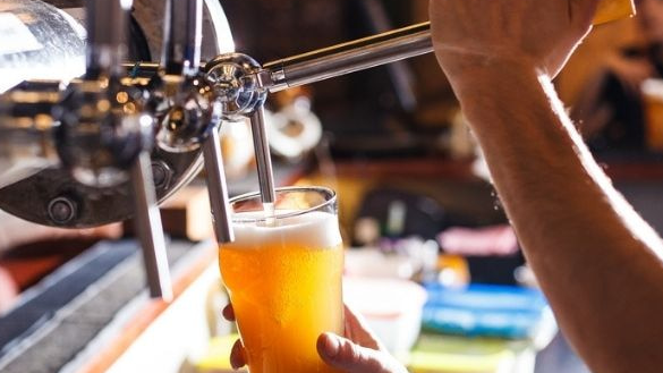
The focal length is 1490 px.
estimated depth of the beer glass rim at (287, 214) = 114.9 cm
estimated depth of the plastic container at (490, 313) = 191.3 cm
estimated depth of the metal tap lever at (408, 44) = 95.1 cm
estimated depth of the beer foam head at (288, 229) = 113.1 cm
